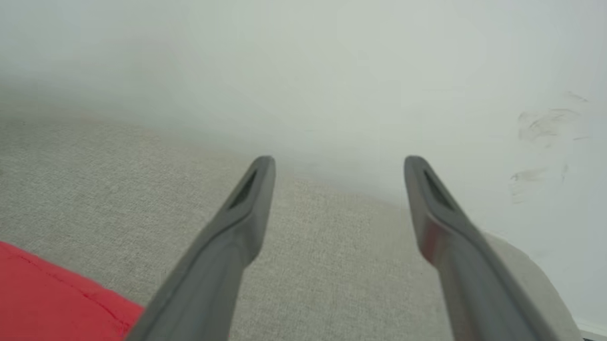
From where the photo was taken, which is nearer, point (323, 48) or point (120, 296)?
point (120, 296)

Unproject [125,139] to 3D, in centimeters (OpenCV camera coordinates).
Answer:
(-20.9, -3.7, 40.1)

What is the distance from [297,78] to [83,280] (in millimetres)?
377

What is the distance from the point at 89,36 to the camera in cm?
57.0

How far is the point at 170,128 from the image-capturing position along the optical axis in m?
0.624

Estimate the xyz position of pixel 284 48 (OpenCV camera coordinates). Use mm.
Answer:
(-29, -187, 493)

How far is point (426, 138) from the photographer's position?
0.508 m

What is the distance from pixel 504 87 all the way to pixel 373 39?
0.202 metres

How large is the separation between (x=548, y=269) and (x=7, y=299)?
0.749 m

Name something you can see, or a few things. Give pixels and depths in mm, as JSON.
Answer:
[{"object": "white wall", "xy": [377, 10], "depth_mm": 430}]

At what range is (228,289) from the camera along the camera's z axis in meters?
0.078

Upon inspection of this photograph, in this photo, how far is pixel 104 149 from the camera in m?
0.375

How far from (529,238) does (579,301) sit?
202 millimetres

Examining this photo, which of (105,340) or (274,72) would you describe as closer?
(105,340)

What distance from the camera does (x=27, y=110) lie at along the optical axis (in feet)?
1.340

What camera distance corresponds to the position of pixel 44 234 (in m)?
0.270

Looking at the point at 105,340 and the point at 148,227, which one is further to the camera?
the point at 148,227

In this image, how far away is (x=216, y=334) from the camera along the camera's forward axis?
7.3 centimetres
